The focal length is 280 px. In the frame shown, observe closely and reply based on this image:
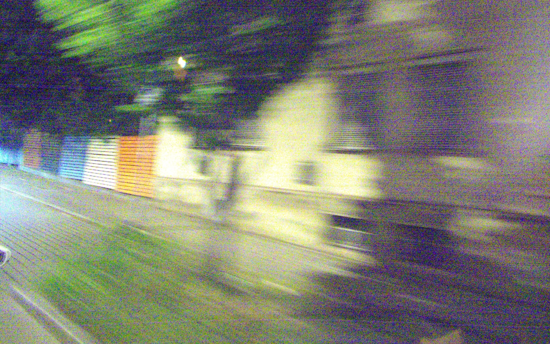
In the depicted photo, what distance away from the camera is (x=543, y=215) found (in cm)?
394

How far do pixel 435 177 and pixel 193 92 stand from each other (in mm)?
3958

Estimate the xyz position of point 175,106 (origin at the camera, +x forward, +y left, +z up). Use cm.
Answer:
(310, 111, 78)

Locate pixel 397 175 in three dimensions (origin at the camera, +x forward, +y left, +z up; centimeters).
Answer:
(495, -212, 8)

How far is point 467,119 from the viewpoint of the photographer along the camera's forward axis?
4.62 metres

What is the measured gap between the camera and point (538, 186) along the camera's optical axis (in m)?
3.96

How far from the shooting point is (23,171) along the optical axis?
13381 millimetres

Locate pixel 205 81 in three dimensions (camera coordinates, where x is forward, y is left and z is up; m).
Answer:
(2.79, 0.69, 0.93)

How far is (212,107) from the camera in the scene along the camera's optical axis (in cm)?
384

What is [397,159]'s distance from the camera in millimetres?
4948

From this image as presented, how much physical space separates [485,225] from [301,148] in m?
3.35

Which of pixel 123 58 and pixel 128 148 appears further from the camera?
pixel 128 148

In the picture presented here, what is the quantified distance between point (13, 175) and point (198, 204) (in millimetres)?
9750

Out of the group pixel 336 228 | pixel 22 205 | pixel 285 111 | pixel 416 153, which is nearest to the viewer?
pixel 416 153

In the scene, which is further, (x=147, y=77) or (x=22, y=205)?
(x=22, y=205)

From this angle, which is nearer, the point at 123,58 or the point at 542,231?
the point at 123,58

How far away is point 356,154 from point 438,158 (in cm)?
134

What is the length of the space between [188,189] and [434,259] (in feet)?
22.8

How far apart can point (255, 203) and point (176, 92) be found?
369 cm

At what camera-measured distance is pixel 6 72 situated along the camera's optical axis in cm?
1136

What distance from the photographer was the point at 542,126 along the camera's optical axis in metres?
3.95

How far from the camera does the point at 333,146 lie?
225 inches

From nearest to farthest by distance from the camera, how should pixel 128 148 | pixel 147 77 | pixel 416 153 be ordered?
pixel 147 77
pixel 416 153
pixel 128 148
